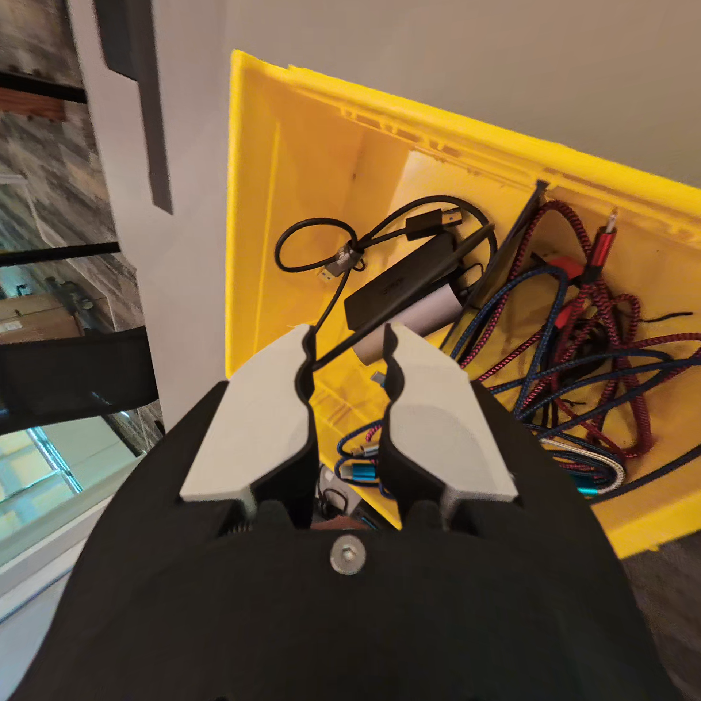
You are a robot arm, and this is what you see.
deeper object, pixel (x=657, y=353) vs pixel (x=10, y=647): pixel (x=10, y=647)
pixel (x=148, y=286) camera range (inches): 20.8
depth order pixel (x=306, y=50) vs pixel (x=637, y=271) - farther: pixel (x=306, y=50)
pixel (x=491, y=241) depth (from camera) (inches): 7.4
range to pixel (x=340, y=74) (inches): 8.1
